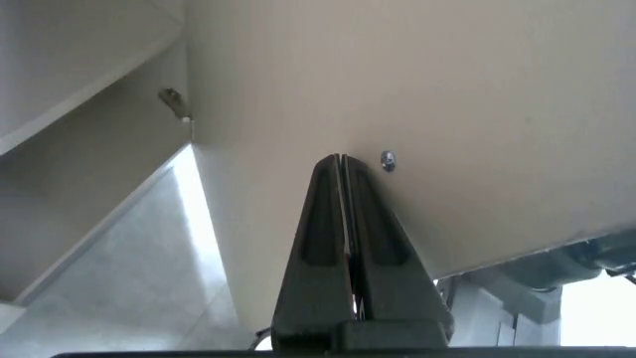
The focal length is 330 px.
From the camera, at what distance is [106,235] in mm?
672

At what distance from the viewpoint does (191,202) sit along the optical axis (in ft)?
2.521

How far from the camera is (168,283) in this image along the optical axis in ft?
2.221

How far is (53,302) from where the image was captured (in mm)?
589

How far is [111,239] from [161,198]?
13.0cm

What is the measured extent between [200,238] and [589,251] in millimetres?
691

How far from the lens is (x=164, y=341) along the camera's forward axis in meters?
0.641

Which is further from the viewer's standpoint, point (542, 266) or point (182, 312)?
point (182, 312)

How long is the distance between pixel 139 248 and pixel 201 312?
0.625 ft

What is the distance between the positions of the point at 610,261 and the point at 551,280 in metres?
0.072

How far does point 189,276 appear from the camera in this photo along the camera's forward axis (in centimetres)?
69.9

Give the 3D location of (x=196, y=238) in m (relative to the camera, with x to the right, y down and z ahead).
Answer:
(-0.275, 0.130, 0.743)

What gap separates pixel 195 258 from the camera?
28.66 inches

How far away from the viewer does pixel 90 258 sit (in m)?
0.644

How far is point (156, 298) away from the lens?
65.6cm

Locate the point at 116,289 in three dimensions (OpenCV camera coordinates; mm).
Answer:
(-394, 215, 636)

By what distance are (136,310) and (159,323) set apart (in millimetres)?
51

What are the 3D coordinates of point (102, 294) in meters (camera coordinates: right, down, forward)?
(-0.414, 0.220, 0.623)

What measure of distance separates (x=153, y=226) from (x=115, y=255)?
91mm
